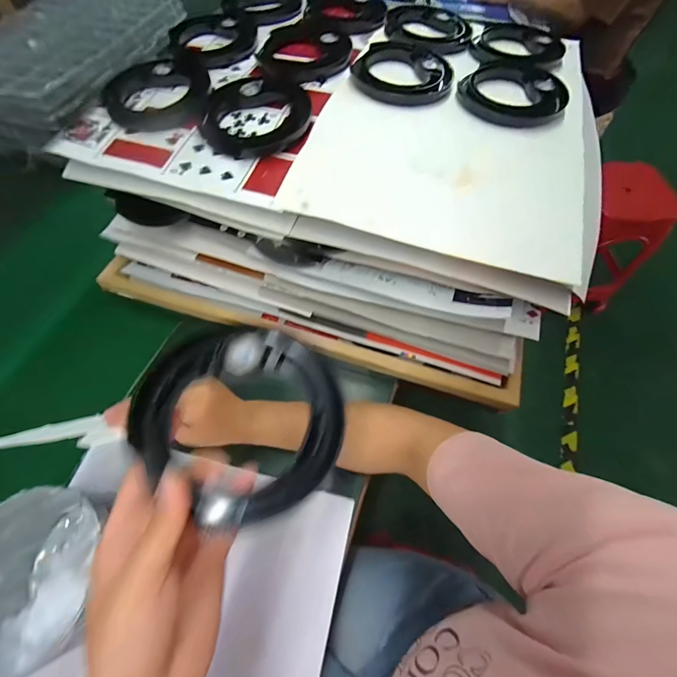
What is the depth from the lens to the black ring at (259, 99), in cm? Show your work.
Opposite edges: (201, 118), (310, 118)
Actual span across the view: about 13.0 cm
Apparent span = 310 - 201 = 109 px
Focal length: about 320 px
Depth = focal length * actual span / apparent span = 320 * 13.0 / 109 = 38.2 cm
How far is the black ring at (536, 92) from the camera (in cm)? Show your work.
Opposite edges: (457, 89), (568, 103)
Actual span across the view: about 14.2 cm
Apparent span = sqrt((568 - 457)^2 + (103 - 89)^2) = 112 px
Depth = focal length * actual span / apparent span = 320 * 14.2 / 112 = 40.6 cm
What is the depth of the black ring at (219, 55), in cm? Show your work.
Opposite edges: (170, 45), (257, 34)
Actual span across the view: about 12.4 cm
Apparent span = sqrt((257 - 170)^2 + (45 - 34)^2) = 88 px
Depth = focal length * actual span / apparent span = 320 * 12.4 / 88 = 45.1 cm
